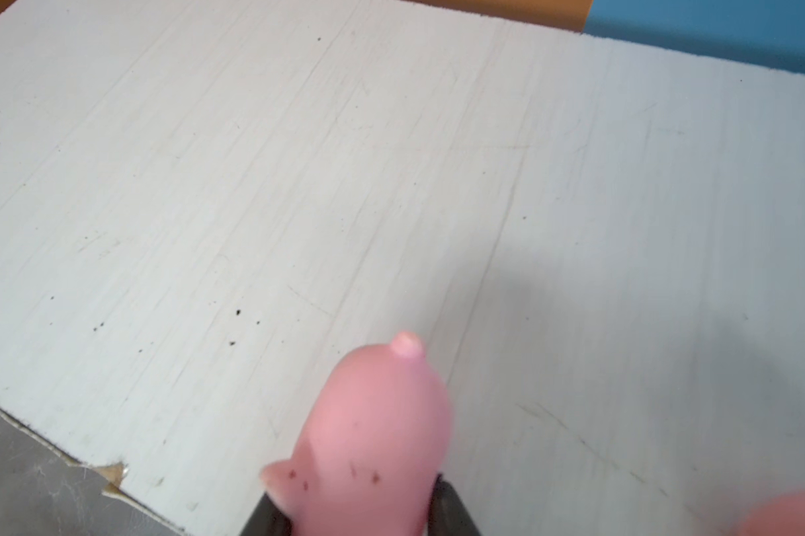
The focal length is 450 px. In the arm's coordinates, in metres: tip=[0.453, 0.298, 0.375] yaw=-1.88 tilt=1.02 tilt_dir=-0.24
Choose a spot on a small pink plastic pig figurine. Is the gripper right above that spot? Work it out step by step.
Small pink plastic pig figurine: at (353, 484)
Where the gripper would land: (353, 504)
Error right in the image ≈ 0.002 m
Error up in the image ≈ 0.003 m
Image right, in the arm's axes = (cos(yaw), sin(yaw)) = (cos(-1.88), sin(-1.88)) = (-0.304, -0.953)
Image up, in the arm's axes = (-sin(yaw), cos(yaw)) = (0.953, -0.304)
Move = error right · image right + error up · image up = 0.002 · (-0.304, -0.953) + 0.003 · (0.953, -0.304) = (0.002, -0.003) m
Target = tip + move = (0.453, 0.298) + (0.002, -0.003) = (0.455, 0.295) m
Length of the move = √(0.002² + (-0.003)²) = 0.004 m
Lined up (within 0.02 m)? 0.004 < 0.02, so yes
